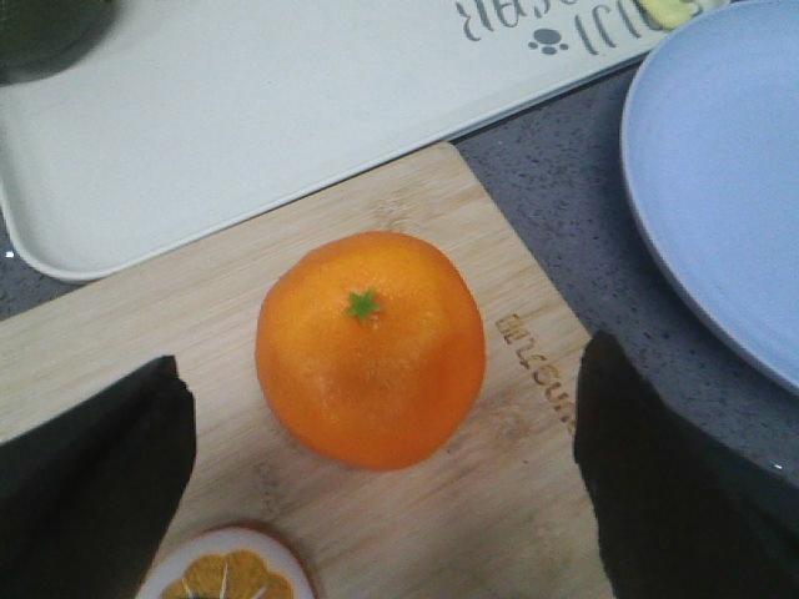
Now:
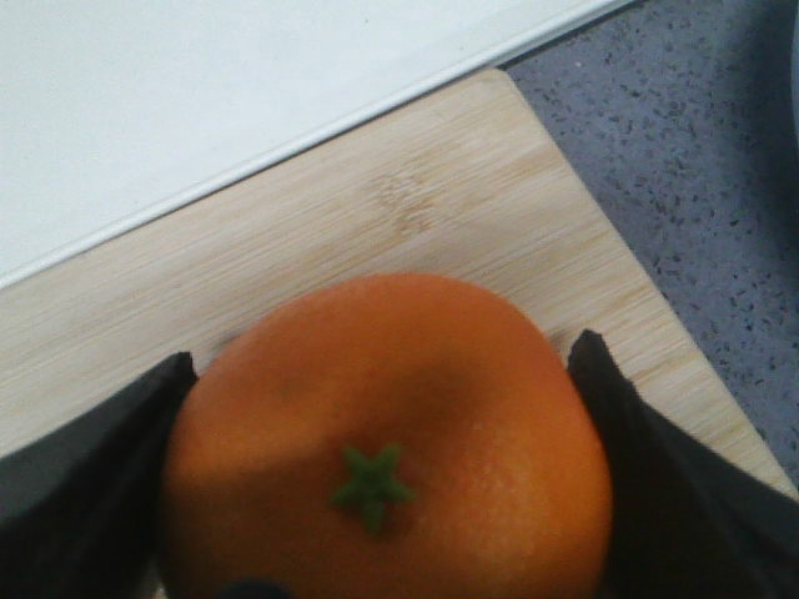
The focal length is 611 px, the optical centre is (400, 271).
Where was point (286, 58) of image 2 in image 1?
[317, 134]
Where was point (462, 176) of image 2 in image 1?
[426, 202]
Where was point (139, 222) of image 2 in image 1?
[229, 224]
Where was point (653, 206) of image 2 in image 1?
[545, 227]
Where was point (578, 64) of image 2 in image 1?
[500, 142]
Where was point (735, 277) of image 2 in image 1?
[596, 269]
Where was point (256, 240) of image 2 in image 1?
[300, 235]
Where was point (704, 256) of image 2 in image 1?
[576, 256]
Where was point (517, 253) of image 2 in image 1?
[458, 246]
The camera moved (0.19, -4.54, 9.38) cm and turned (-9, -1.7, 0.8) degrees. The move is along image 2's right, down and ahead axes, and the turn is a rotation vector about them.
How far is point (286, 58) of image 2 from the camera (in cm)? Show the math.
Same point in image 1: (317, 134)
Lens distortion: small
With the camera's turn undone = (317, 134) rotated by (9, 1.7, -0.8) degrees = (329, 30)
Shift in x = 329 - 286 = 43 px
Pixels from centre = 329 - 400 = -71 px
Depth = (focal length * move right - pixels from centre * move ahead) / shift = (611 * 0.19 - (-71) * 9.38) / 43 = (116.09 - (-665.98)) / 43 = 782.07 / 43 = 18.2 cm
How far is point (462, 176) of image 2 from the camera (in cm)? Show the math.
Same point in image 1: (426, 202)
Lens distortion: small
With the camera's turn undone = (426, 202) rotated by (9, 1.7, -0.8) degrees = (444, 101)
Shift in y = 101 - 176 = -75 px
Pixels from centre = 101 - 271 = -170 px
Depth = (focal length * move down - pixels from centre * move ahead) / shift = (611 * (-4.54) - (-170) * 9.38) / (-75) = (-2773.94 - (-1594.6)) / (-75) = -1179.34 / (-75) = 15.7 cm
